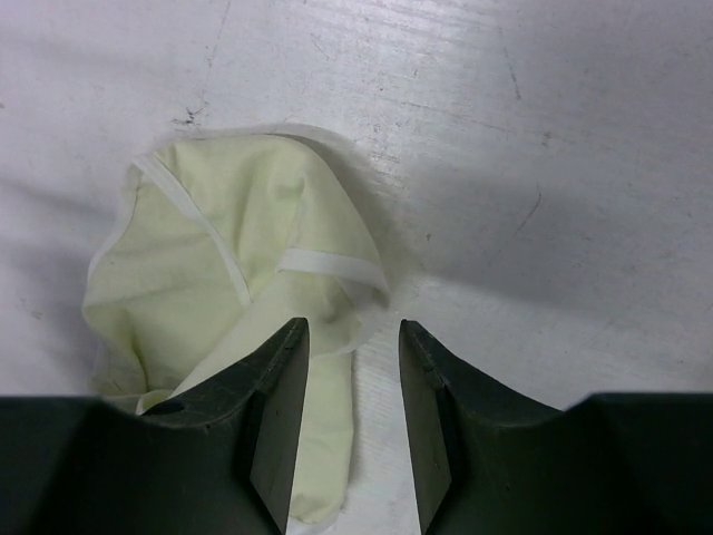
Along the camera's viewing axis, the surface at (296, 300) is 17.1 cm out.
The distance from the camera to the surface at (526, 152) comes out to 14.6 cm.
Measured in 3D, the distance from the surface at (439, 475) to the surface at (526, 152) is 11.1 cm.
In this image, the depth of the surface at (439, 475) is roughly 7.5 cm.
The distance from the surface at (296, 300) to the surface at (261, 320) is 2.1 cm.
